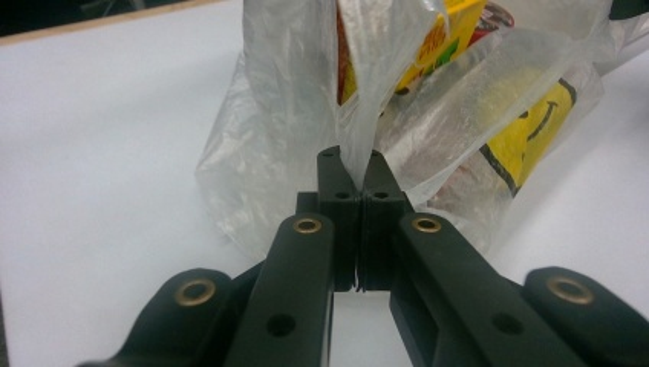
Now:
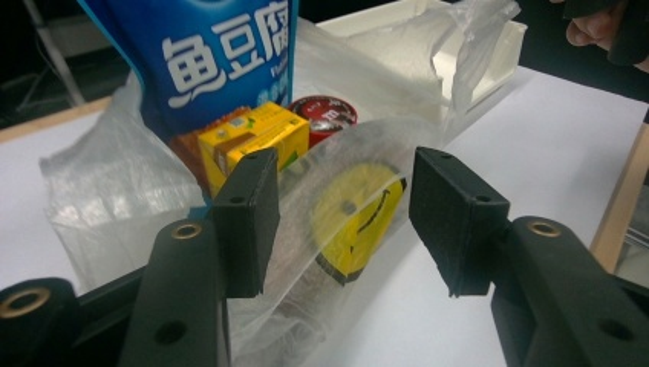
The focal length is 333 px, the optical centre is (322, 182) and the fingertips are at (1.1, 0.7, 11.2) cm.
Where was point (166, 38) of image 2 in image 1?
out of view
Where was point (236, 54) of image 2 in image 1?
out of view
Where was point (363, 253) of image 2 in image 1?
[530, 163]
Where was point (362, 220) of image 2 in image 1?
[530, 128]
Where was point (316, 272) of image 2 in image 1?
[483, 170]
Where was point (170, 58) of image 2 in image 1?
out of view
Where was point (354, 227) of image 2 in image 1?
[524, 132]
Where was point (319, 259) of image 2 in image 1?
[488, 156]
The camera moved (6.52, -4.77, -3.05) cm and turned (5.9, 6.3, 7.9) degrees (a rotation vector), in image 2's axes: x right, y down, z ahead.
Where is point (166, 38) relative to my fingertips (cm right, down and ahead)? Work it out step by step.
In image 1: out of view, so can't triangulate
Depth: about 18.4 cm
Right of the camera: about -8.8 cm
Down from the camera: about -8.1 cm
Offset = (right, down, depth) - fingertips = (-8.8, -8.1, 18.4) - (1.1, 0.7, 11.2) = (-9.9, -8.8, 7.2) cm
Between the fingers? no
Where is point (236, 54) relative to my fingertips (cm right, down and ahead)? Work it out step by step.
In image 1: out of view, so can't triangulate
Depth: about 22.5 cm
Right of the camera: about -5.9 cm
Down from the camera: about -8.8 cm
Offset = (right, down, depth) - fingertips = (-5.9, -8.8, 22.5) - (1.1, 0.7, 11.2) = (-7.0, -9.5, 11.3) cm
Between the fingers? no
